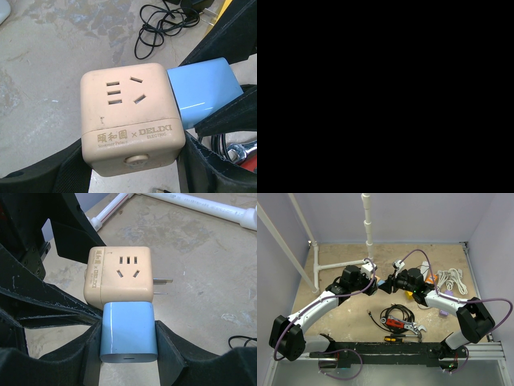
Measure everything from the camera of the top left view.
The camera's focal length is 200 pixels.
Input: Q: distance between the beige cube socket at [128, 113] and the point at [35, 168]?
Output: 50 millimetres.
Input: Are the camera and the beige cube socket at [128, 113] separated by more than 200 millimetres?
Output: No.
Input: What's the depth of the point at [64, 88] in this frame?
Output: 309 millimetres.
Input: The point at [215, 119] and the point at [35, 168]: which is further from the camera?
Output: The point at [215, 119].
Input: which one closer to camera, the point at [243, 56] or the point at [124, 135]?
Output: The point at [124, 135].
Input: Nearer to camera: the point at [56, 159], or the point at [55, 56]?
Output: The point at [56, 159].
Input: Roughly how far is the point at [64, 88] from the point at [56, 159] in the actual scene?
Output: 225 millimetres.
